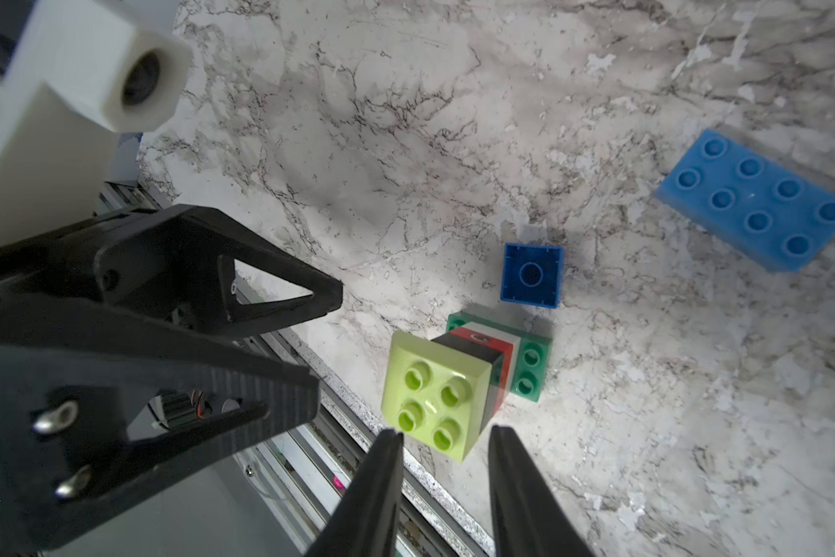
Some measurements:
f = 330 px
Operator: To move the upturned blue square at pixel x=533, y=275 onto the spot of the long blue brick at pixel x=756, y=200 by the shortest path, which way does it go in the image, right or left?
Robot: right
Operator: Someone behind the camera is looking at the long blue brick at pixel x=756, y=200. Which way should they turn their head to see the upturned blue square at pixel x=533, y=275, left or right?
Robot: left
